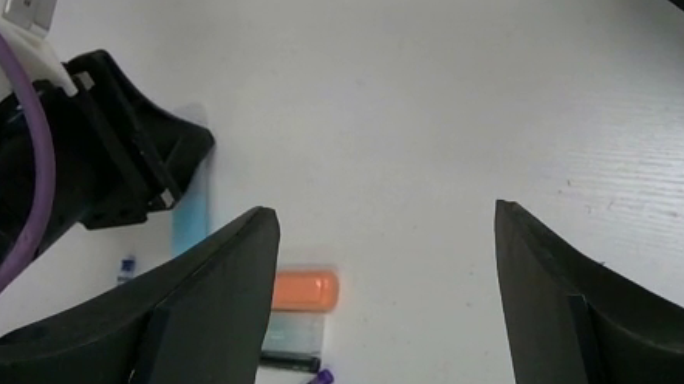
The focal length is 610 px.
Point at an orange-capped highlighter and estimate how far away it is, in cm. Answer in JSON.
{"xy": [299, 290], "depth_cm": 36.9}
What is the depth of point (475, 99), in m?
0.383
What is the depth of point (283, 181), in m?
0.412
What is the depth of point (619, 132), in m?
0.349
